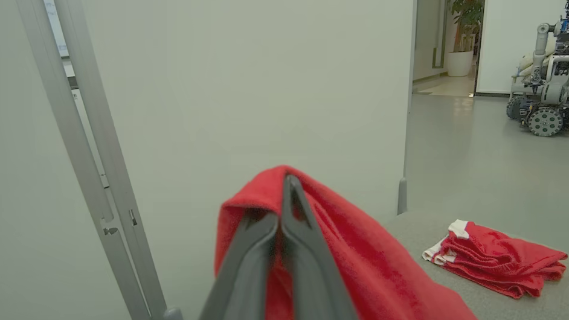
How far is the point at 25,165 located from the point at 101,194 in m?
0.122

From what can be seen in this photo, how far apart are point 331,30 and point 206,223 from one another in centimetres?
58.1

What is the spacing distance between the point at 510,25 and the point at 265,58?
12.264 feet

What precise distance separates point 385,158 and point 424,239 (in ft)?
1.673

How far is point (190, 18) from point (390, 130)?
77.8cm

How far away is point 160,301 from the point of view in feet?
2.060

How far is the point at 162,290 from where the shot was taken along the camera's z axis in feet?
2.054

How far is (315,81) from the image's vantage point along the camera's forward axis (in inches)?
30.79

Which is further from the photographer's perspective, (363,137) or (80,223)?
(363,137)

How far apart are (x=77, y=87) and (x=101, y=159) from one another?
125mm

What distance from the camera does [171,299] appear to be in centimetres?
64.3

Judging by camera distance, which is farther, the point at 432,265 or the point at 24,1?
the point at 432,265

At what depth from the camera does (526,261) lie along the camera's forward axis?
0.473 metres

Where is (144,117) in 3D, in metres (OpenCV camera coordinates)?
(-0.258, -0.079, 0.528)

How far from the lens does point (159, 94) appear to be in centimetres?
53.8

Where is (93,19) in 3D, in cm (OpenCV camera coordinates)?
(-30.4, -22.5, 45.1)

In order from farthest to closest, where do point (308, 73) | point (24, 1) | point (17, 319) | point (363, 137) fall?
point (363, 137) → point (308, 73) → point (17, 319) → point (24, 1)

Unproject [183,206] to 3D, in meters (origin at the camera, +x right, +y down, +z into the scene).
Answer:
(-0.216, 0.099, 0.613)

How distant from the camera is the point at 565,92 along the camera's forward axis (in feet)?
7.495

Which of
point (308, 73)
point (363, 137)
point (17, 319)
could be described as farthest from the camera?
point (363, 137)

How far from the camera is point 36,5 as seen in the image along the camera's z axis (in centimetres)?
40.1

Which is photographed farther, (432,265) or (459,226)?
(459,226)

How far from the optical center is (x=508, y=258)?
1.553ft
